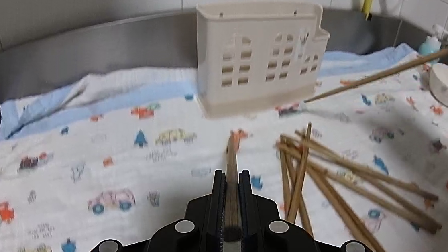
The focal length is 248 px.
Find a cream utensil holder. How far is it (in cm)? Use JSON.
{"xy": [259, 56], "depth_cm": 30.2}
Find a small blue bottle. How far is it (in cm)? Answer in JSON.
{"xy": [430, 44], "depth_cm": 47.5}
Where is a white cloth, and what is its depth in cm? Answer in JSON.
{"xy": [70, 161], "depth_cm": 25.3}
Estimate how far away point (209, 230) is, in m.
0.079
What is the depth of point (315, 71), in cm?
37.1
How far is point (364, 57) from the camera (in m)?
0.562
